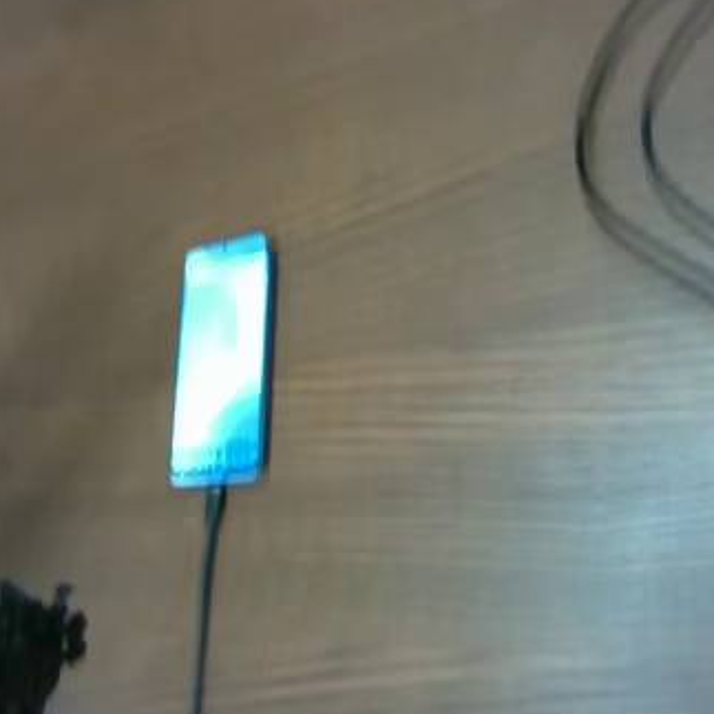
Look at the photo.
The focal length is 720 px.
**From the image, estimate how long the phone near [228, 270] really is.**
About 16.9 cm.

